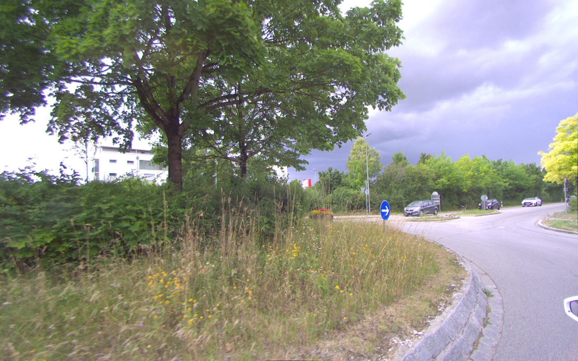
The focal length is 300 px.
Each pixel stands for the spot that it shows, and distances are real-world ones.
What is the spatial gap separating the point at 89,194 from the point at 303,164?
33.2ft

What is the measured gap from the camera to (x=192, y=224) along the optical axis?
532 centimetres

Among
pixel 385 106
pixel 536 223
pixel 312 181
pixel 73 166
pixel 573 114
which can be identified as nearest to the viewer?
pixel 385 106

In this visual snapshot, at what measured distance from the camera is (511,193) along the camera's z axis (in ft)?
192

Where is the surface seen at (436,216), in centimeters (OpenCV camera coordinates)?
(1030, 229, 2101)

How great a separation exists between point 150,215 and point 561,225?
17047mm

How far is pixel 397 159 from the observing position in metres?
36.3

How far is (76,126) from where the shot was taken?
7521 mm

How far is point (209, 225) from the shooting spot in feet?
18.5

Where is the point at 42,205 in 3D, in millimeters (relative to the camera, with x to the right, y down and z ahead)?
(-3463, 299, 4126)

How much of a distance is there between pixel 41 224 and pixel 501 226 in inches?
646

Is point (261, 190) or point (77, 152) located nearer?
point (261, 190)

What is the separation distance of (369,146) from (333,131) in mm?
33660

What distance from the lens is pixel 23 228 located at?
4045 millimetres

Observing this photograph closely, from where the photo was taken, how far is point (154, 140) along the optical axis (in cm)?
1261

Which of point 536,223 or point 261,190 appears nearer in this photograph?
point 261,190

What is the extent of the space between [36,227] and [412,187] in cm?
3465

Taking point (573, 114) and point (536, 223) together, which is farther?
point (573, 114)

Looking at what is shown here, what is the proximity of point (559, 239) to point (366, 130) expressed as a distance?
22.4 meters

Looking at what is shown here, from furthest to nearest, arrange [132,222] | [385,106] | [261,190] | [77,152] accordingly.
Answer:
[77,152]
[261,190]
[385,106]
[132,222]

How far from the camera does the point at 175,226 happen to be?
196 inches

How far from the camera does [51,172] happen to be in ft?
16.9

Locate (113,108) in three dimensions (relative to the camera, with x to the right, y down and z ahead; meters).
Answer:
(-4.61, -1.86, 7.66)
